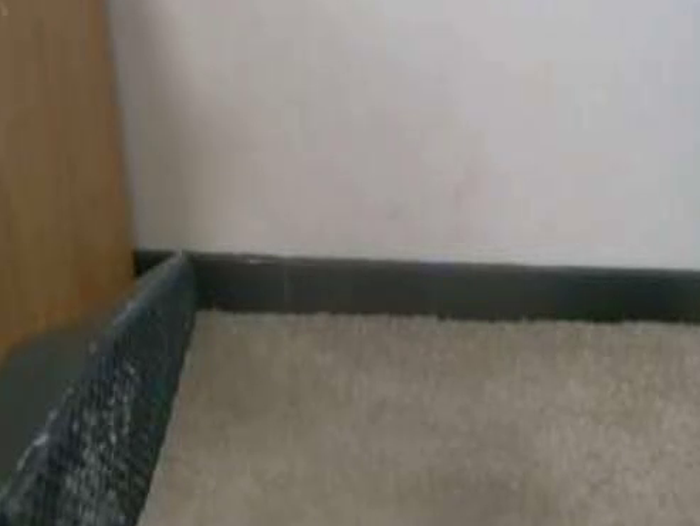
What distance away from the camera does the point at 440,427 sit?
0.658m

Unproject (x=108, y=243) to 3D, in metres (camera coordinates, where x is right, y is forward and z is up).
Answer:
(-0.225, 0.677, 0.014)

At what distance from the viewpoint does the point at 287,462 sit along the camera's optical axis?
62.6 cm

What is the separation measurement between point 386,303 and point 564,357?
0.651ft

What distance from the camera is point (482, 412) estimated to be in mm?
671

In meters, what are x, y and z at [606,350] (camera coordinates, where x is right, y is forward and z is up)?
(0.282, 0.734, -0.072)

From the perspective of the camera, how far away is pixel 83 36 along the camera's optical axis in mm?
610

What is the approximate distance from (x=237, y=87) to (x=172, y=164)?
0.092 meters

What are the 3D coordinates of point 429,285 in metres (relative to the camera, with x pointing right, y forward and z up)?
(0.088, 0.752, -0.018)

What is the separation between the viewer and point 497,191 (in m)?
0.697

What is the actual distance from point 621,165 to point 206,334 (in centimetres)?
44.8

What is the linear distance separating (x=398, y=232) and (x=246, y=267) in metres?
0.164

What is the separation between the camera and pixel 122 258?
0.713 metres

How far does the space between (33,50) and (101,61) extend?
11.3cm

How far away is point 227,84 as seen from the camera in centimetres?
66.8

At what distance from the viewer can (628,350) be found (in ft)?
2.409

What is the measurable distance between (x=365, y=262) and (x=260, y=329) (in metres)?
0.125

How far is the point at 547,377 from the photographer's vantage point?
70.8 centimetres
